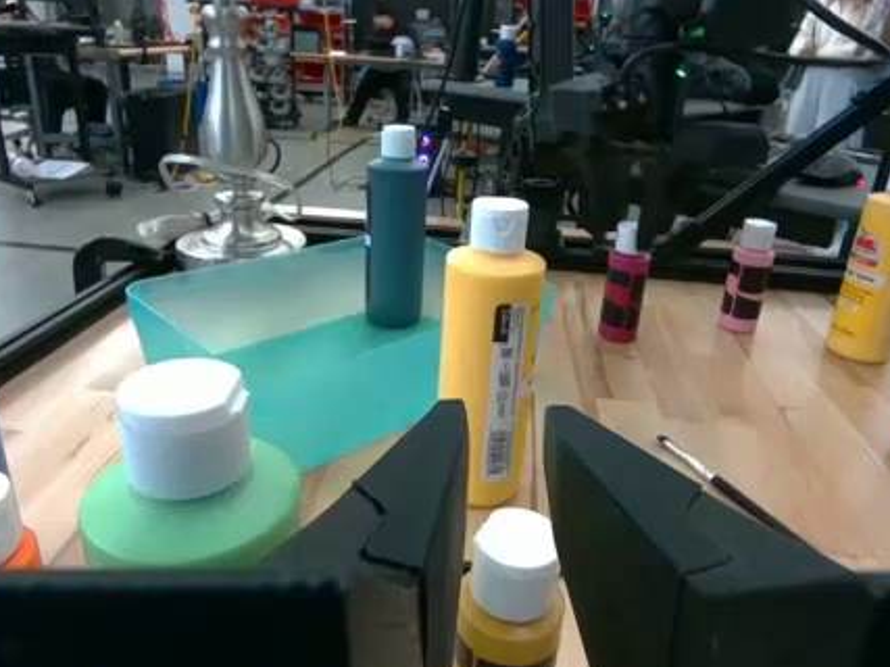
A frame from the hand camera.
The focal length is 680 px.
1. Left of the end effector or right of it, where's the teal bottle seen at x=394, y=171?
left
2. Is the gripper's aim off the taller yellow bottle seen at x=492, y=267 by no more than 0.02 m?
no
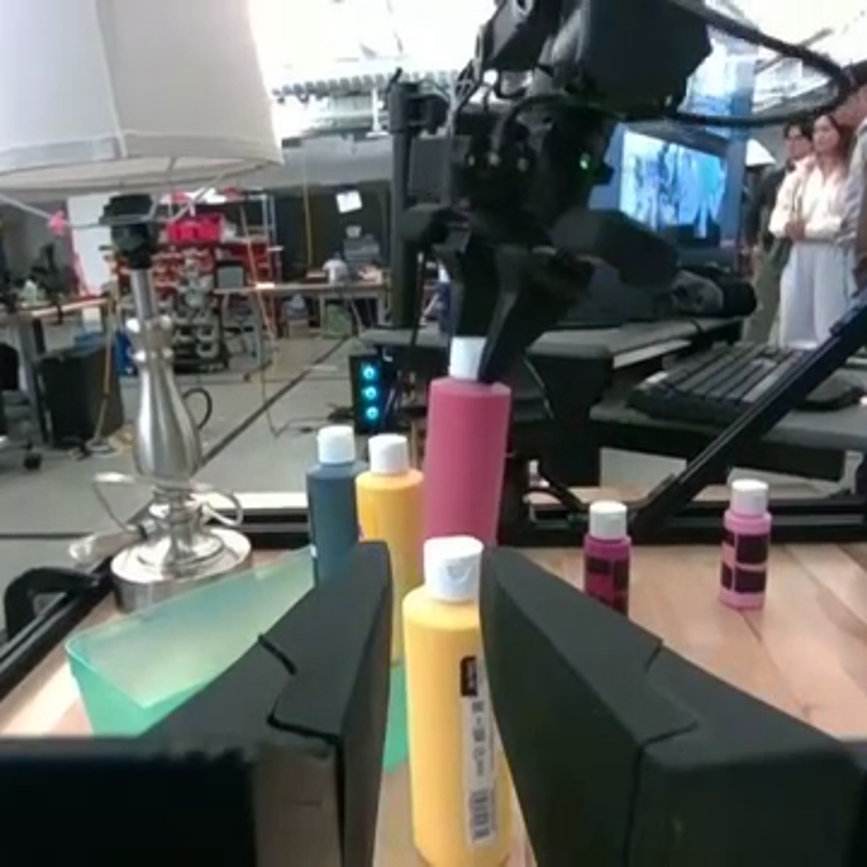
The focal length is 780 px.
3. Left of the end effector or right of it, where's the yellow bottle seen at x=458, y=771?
right
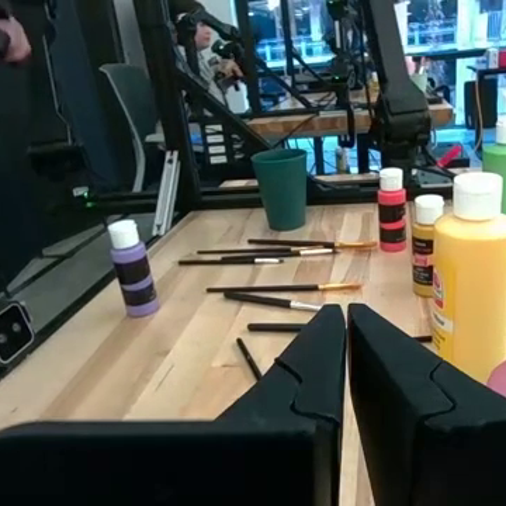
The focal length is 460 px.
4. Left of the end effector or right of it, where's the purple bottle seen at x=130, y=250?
left
